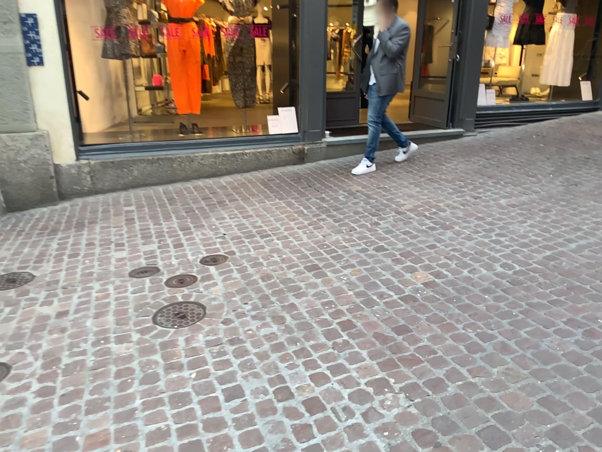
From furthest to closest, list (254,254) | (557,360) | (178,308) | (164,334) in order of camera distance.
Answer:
(254,254) → (178,308) → (164,334) → (557,360)

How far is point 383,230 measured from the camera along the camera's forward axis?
3766 mm

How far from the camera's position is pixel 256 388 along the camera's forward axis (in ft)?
6.97

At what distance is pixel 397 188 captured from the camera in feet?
15.5

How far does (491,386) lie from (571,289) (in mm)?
1042

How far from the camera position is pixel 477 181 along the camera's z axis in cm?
474

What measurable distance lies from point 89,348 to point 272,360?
3.10 ft

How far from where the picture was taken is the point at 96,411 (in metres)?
2.04

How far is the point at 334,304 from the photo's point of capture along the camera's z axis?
2.78m

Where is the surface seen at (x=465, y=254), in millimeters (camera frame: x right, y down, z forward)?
(1118, 184, 3283)

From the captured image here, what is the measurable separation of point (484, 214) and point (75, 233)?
10.9 feet

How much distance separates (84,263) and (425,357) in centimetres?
246

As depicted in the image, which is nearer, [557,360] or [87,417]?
[87,417]

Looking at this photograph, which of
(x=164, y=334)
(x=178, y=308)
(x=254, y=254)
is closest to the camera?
(x=164, y=334)

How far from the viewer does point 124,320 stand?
274cm

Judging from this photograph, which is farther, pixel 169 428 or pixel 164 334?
pixel 164 334

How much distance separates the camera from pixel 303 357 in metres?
2.31

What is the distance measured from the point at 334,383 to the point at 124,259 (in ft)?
6.71

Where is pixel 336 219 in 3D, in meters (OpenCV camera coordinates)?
(0.33, -0.06, 4.08)

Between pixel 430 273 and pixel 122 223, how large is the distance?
8.64 feet

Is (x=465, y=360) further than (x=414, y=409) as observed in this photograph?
Yes

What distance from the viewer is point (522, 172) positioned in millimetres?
4934

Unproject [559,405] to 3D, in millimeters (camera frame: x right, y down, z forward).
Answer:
(1017, 688, 1921)
